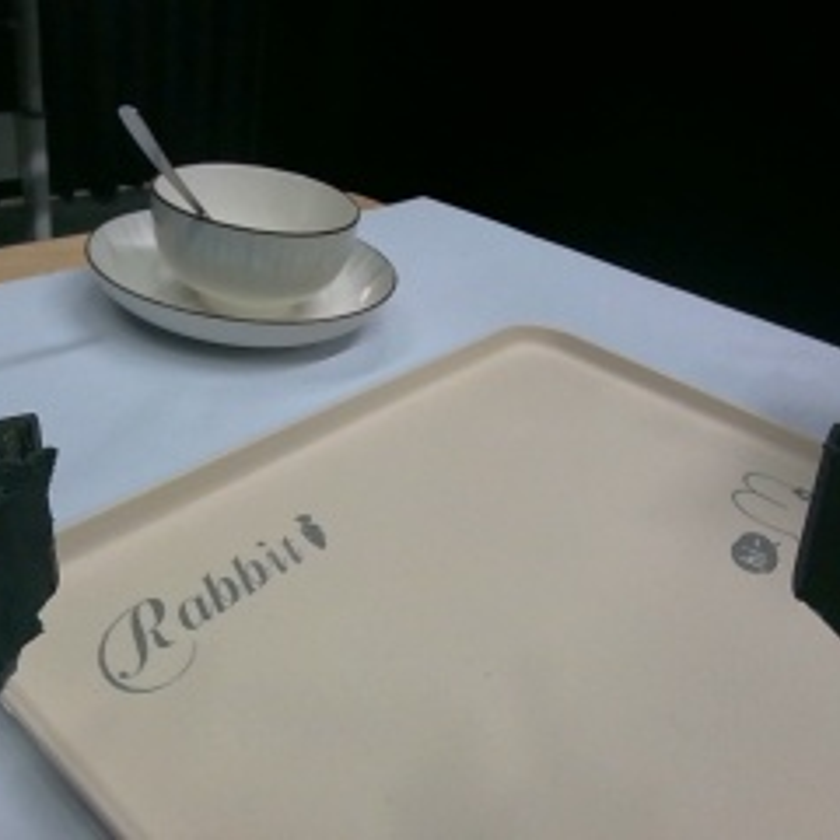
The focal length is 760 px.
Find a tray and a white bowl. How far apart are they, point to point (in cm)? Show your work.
Tray: pixel (439, 624), depth ≈ 26.3 cm
White bowl: pixel (257, 253), depth ≈ 38.0 cm
Gap in the image plane ≈ 17.3 cm
Depth gap = 38.0 - 26.3 = 11.7 cm
Straight-line distance = sqrt(gap in the image plane^2 + depth gap^2) = sqrt(17.3^2 + 11.7^2) = 20.9 cm
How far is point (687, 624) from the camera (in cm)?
28.3
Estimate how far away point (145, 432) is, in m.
0.337
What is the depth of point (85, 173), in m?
2.454
